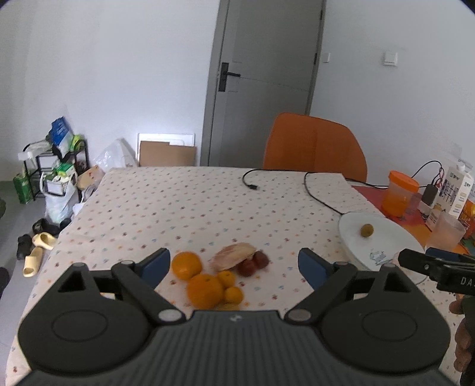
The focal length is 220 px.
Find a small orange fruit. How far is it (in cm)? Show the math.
Pixel: (233, 295)
Endpoints: (223, 295), (243, 295)
Span in pixels = 243 − 223 = 20 px
True span ≈ 2.2 cm
Distance from the camera = focal length × true span ÷ span in pixels = 220 × 2.2 ÷ 20 = 24.2 cm
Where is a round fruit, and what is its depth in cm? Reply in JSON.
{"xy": [187, 266], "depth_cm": 25.2}
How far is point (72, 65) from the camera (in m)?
1.149
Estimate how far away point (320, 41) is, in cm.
141.3
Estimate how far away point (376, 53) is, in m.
0.898
